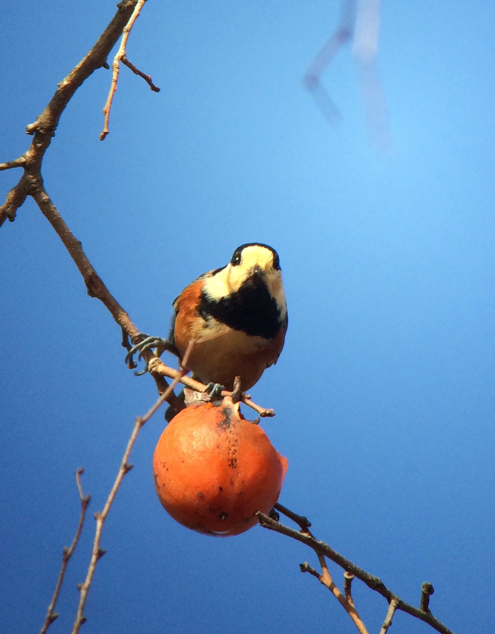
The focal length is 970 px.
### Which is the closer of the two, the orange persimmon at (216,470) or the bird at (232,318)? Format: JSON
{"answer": "orange persimmon"}

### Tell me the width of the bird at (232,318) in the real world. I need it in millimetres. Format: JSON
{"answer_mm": 58}

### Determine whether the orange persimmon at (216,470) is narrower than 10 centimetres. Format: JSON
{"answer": true}

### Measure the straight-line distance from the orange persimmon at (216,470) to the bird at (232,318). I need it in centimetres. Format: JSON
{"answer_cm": 13.1}

